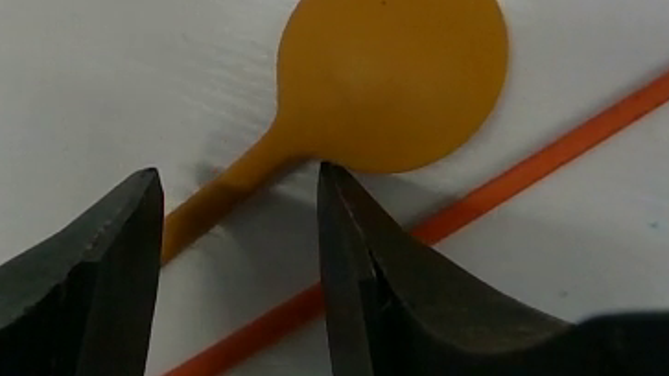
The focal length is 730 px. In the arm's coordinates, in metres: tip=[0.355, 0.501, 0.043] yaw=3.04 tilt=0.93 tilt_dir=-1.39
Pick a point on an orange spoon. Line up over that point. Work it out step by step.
Orange spoon: at (395, 43)
Where the gripper would land: (243, 183)
Offset right in the image ≈ 0.033 m
Offset up in the image ≈ 0.028 m
Image right, in the arm's axes = (cos(yaw), sin(yaw)) = (cos(3.04), sin(3.04)) = (-0.995, 0.101)
Image up, in the arm's axes = (-sin(yaw), cos(yaw)) = (-0.101, -0.995)
Move = offset right × image right + offset up × image up = 0.033 × (-0.995, 0.101) + 0.028 × (-0.101, -0.995) = (-0.036, -0.025) m
Target = tip + move = (0.355, 0.501) + (-0.036, -0.025) = (0.319, 0.476) m
Length of the move = √((-0.036)² + (-0.025)²) = 0.044 m
Lined up before the move (within 0.02 m)? 0.044 ≥ 0.02, so no
